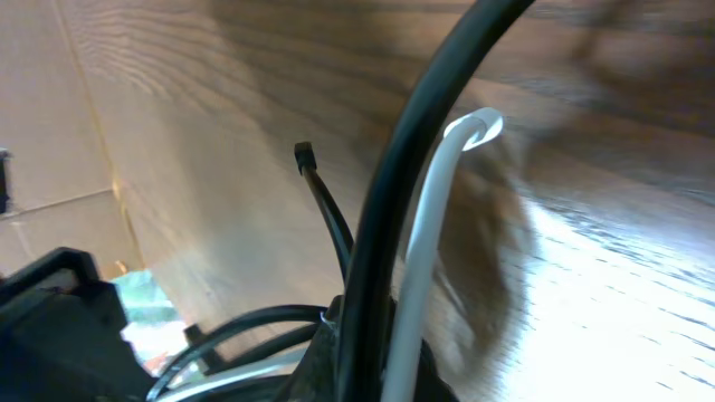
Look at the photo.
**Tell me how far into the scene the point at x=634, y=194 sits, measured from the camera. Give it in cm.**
9 centimeters.

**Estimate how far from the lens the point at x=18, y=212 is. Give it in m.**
0.71 meters.

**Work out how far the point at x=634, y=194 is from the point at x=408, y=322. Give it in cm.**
7 centimeters.

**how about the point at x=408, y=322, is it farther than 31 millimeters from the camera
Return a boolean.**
True

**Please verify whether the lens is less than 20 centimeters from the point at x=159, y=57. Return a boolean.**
False

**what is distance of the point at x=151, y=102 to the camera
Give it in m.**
0.39 meters.

